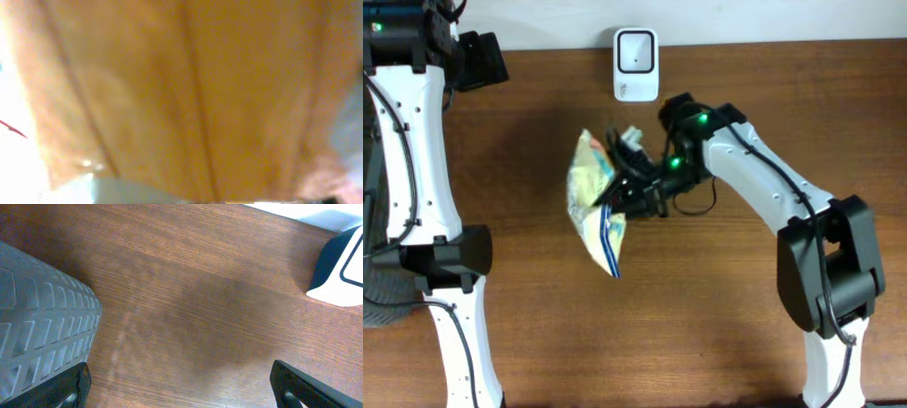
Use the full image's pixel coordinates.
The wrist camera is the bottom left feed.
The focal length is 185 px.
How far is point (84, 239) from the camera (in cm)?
35.6
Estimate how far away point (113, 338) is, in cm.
35.3
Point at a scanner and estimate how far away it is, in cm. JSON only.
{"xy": [341, 266], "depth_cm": 29.6}
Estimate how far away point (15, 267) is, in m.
0.137
